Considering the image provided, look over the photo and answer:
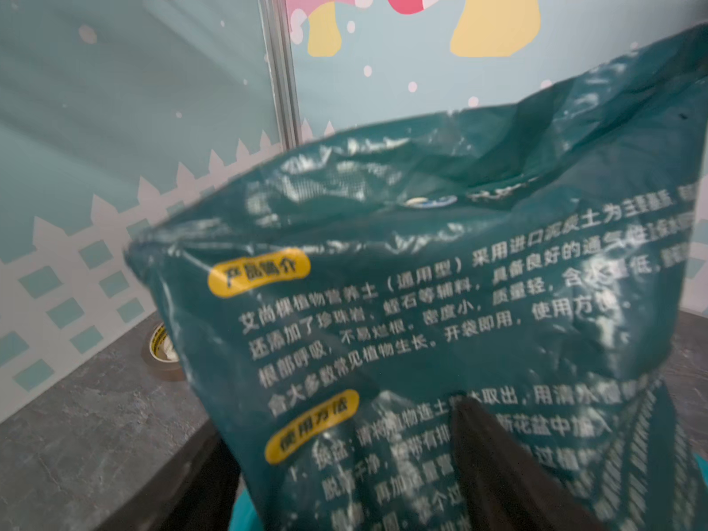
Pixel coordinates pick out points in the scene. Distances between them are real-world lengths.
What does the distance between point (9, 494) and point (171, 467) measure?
1.174 ft

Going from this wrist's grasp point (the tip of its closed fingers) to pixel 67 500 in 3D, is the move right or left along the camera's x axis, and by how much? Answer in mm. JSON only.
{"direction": "left", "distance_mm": 251}

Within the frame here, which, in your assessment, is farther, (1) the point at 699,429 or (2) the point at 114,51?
(2) the point at 114,51

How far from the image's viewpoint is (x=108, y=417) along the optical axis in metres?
0.314

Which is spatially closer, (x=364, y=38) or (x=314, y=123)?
(x=364, y=38)

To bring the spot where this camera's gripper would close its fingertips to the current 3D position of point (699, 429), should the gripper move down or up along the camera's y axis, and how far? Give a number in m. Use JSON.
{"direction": "down", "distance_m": 0.098}

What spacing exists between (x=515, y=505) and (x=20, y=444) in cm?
45.0

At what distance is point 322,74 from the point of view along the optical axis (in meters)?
0.530

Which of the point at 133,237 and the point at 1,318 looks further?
the point at 133,237

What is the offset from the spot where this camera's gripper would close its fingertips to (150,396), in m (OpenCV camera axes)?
(-0.227, 0.088, 0.234)

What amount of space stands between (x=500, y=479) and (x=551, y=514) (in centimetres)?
1.5

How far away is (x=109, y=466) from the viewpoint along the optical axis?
0.918 ft

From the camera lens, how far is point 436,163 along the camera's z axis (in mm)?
94

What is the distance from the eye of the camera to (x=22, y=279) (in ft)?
1.103

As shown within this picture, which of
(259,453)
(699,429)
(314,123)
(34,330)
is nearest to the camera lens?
(259,453)

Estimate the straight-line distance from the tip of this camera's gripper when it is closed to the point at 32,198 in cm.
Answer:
44.0

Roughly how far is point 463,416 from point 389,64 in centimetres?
51.0

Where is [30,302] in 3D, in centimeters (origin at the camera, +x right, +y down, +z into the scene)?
(-38.8, 4.1, 34.9)

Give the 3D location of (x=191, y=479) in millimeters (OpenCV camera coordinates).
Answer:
(-39, 47, 71)

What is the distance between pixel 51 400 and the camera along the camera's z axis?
328mm

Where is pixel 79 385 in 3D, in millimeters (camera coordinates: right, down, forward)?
(-320, 130, 342)

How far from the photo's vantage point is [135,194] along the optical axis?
41.1cm

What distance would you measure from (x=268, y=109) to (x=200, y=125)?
0.148 m

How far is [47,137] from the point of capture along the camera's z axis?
0.318 metres

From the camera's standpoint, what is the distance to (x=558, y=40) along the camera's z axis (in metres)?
0.358

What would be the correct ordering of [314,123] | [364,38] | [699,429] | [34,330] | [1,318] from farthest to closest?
1. [314,123]
2. [364,38]
3. [34,330]
4. [1,318]
5. [699,429]
